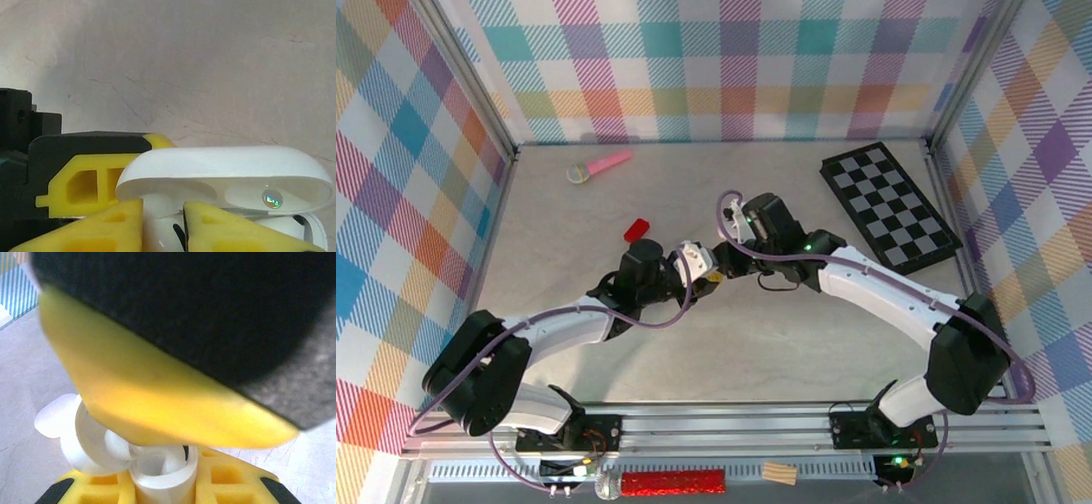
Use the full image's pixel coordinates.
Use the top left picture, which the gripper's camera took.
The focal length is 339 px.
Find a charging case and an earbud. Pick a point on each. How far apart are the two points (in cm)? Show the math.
Charging case: at (222, 176), depth ≈ 8.8 cm
Earbud: at (165, 242), depth ≈ 9.8 cm
Offset in the image plane ≈ 2.7 cm
Depth offset = 9.8 − 8.8 = 1.0 cm
Straight-line distance = √(offset in the image plane² + depth offset²) = √(2.7² + 1.0²) = 2.9 cm
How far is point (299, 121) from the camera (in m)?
0.244
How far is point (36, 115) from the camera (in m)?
0.149
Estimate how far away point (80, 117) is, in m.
0.345
